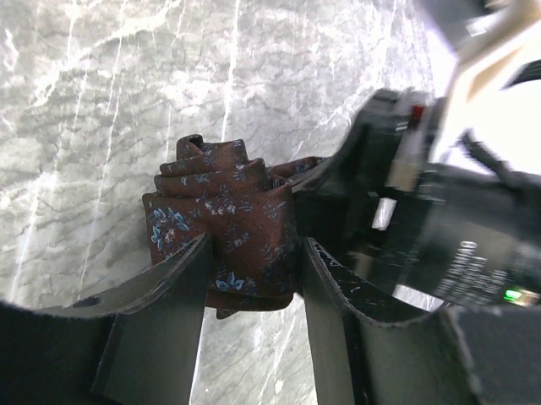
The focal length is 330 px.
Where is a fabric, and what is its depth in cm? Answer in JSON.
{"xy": [218, 193], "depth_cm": 14.2}
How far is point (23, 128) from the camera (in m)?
0.163
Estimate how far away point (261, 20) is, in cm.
27.7
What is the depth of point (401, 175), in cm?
9.9
